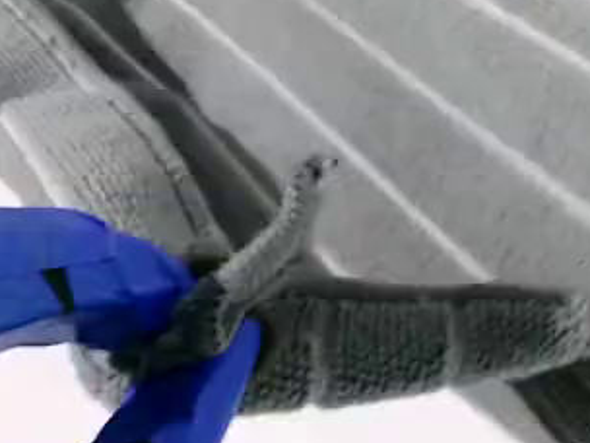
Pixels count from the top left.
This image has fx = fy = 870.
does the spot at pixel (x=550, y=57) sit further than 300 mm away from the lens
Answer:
Nope.
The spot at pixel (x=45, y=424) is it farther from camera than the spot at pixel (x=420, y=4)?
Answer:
Yep.
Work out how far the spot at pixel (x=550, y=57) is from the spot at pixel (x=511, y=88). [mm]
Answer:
12 mm.
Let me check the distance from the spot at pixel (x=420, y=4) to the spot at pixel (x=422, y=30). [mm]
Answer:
8 mm.
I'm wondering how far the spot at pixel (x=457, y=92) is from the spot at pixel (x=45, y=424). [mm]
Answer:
393 mm.
